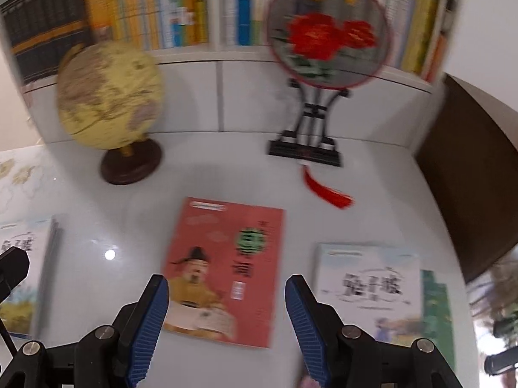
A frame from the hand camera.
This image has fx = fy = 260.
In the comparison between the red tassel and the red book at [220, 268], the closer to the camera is the red book.
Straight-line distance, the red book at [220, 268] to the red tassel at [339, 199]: 24.8 centimeters.
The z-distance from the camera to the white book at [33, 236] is 37.9 centimeters.
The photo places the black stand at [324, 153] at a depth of 49.7 centimeters.
